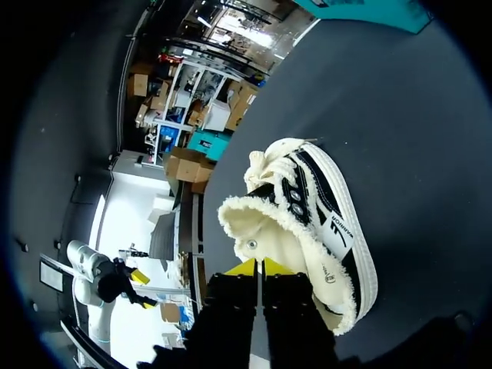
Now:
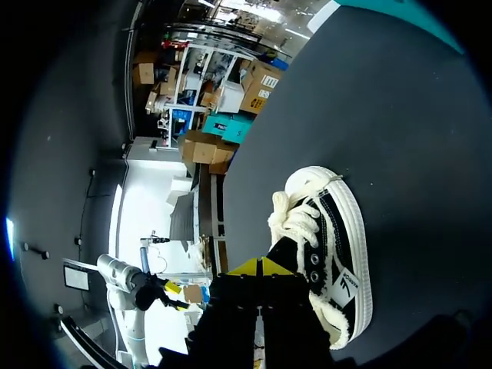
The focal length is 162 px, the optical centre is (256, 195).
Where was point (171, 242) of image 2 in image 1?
[150, 259]
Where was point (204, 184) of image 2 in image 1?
[185, 203]
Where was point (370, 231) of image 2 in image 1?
[351, 185]
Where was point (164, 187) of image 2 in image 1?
[146, 205]
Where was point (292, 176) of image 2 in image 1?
[269, 146]
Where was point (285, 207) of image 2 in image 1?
[261, 164]
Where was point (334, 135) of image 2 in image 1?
[309, 115]
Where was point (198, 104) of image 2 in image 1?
[186, 123]
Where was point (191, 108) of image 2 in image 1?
[179, 125]
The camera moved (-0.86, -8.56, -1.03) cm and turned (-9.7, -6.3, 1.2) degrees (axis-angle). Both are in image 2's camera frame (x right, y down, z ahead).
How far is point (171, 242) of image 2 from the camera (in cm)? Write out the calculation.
In image 1: (150, 259)
Lens distortion: too large to triangulate
Depth by eye ≈ 250.9 cm
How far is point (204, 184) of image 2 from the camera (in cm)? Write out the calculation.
In image 1: (185, 203)
Lens distortion: too large to triangulate
Depth by eye ≈ 216.2 cm
